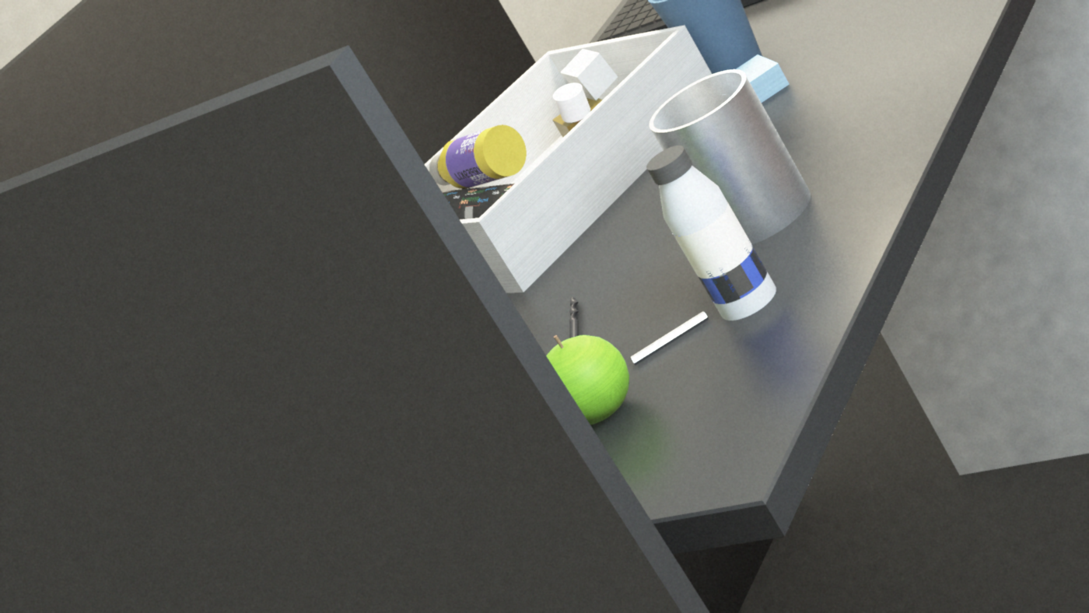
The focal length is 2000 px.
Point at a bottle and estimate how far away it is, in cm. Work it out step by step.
Position in the image: (480, 158)
Edges: (470, 134), (485, 183)
Apparent size = √((485 - 470)² + (183 - 134)²) = 51 px
True size ≈ 4.5 cm
Distance = focal length × true size / apparent size = 2000 × 4.5 / 51 = 176.5 cm
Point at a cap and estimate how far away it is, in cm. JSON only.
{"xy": [572, 103], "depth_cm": 184.1}
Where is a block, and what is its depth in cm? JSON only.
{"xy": [590, 73], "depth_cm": 186.5}
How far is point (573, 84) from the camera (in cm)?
185.7
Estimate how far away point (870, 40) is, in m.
1.769
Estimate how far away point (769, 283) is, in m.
1.450
